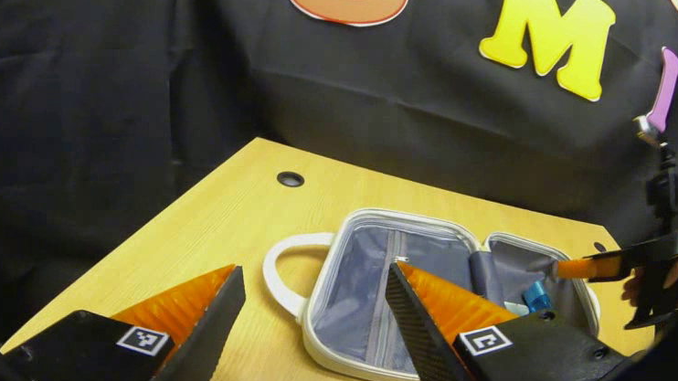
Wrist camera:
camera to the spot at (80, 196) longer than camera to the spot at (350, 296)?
Yep
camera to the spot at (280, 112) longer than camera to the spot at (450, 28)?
Yep
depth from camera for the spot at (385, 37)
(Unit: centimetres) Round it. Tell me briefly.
About 50 centimeters from the camera.
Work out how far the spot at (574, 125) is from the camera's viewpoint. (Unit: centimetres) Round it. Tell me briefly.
Somewhere near 52 centimeters.
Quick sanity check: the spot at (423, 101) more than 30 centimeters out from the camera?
Yep
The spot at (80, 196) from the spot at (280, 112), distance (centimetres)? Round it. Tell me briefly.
About 57 centimeters, straight-line.
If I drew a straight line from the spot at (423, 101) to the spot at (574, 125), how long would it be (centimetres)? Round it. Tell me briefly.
About 40 centimeters.
